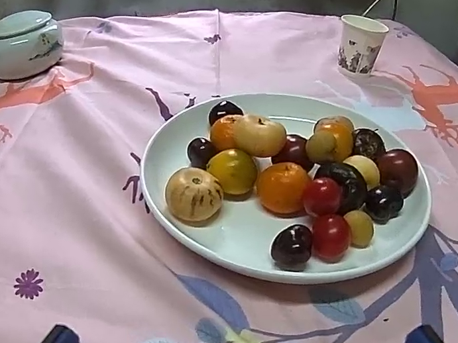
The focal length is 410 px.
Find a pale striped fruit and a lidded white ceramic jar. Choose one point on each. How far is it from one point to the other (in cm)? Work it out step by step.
Pale striped fruit: at (193, 195), depth ~ 30.5 cm
Lidded white ceramic jar: at (22, 46), depth ~ 51.1 cm
Difference in the image plane ~ 37.5 cm
Depth difference = 51.1 - 30.5 = 20.6 cm
Total distance = sqrt(difference in the image plane**2 + depth difference**2) = sqrt(37.5**2 + 20.6**2) = 42.8 cm
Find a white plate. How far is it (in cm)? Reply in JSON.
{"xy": [400, 249], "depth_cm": 27.8}
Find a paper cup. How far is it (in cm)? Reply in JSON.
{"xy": [360, 46], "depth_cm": 53.0}
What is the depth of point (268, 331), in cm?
26.7
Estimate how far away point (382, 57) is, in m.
0.625
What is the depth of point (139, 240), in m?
0.313
